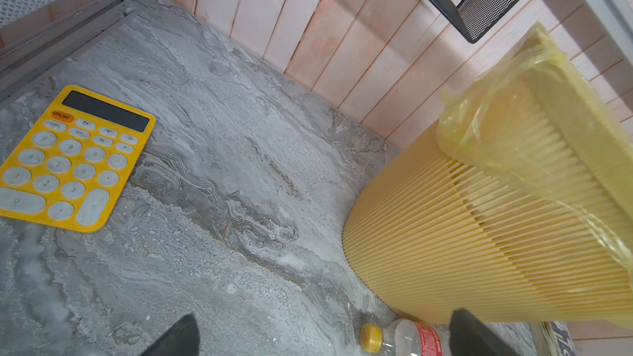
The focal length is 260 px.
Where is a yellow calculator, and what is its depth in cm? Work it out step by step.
Pixel: (59, 181)
Edges: (35, 222), (99, 94)
Apparent span = √((99 − 35)² + (222 − 94)²) = 143 px
True span ≈ 13.9 cm
Distance from the camera = focal length × true span / apparent span = 260 × 13.9 / 143 = 25.3 cm
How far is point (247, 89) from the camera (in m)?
0.433
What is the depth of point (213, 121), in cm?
36.9
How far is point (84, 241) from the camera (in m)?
0.236
